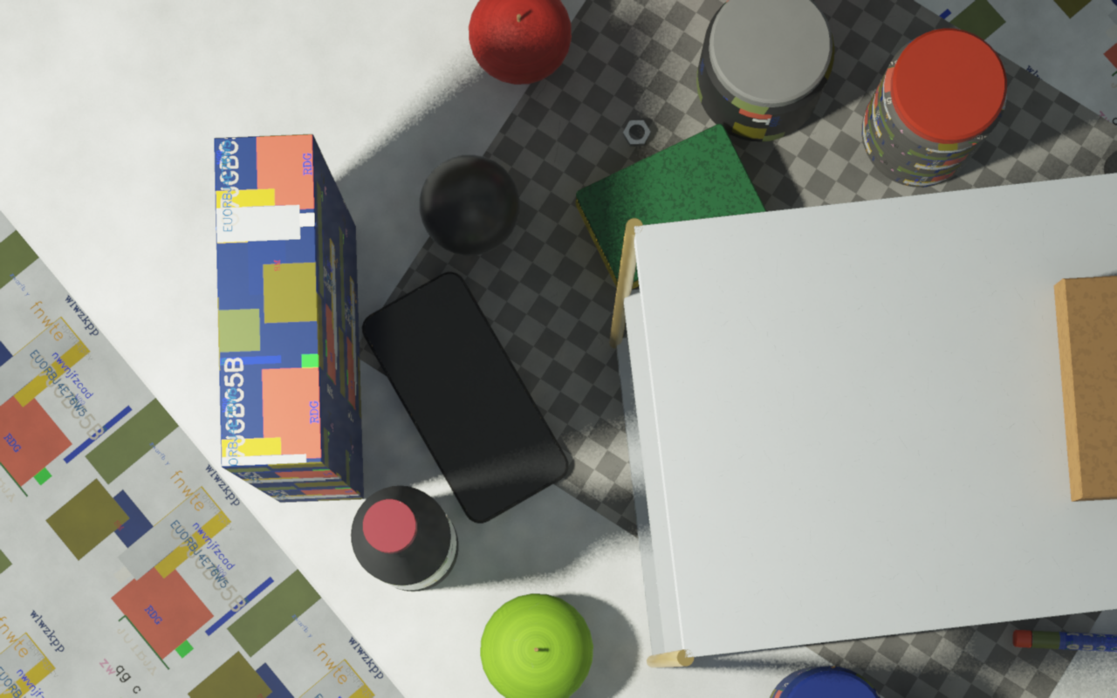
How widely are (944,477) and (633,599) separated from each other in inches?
17.91

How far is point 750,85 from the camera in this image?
155.4 centimetres

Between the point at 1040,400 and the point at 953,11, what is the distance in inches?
47.98

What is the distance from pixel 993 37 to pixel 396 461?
97.2 cm

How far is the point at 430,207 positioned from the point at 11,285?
85.1 centimetres

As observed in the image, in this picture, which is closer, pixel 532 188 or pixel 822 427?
pixel 822 427

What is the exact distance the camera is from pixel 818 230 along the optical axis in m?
1.213

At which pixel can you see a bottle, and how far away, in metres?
(404, 538), 1.392 metres

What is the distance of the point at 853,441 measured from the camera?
119.9cm

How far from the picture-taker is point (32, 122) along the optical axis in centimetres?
166.0

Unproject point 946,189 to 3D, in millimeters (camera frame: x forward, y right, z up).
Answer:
(1653, 262, 108)

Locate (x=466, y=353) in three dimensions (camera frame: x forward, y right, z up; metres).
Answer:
(1.630, -0.061, -0.003)

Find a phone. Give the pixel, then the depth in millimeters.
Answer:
[465, 397], 1627 millimeters

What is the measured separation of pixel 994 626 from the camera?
1.615 meters

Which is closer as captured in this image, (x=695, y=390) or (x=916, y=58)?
(x=695, y=390)

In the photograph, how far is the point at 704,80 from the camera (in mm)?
1601

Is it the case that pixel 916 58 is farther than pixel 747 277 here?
Yes

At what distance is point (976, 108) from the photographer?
4.973 ft

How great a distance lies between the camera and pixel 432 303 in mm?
1635
